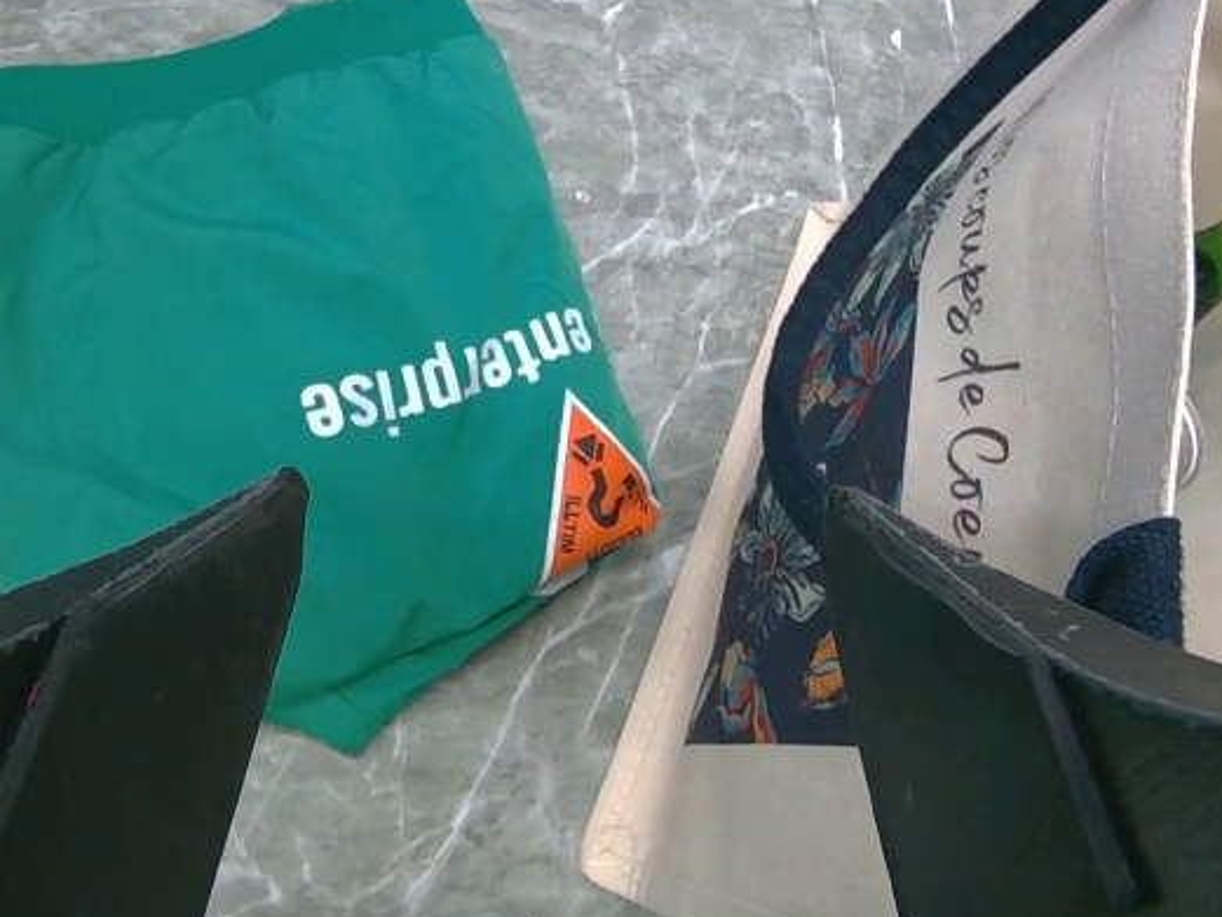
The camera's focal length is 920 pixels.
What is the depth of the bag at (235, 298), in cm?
35.5
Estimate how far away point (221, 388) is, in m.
0.315
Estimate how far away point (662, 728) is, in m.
0.363
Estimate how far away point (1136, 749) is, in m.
0.064
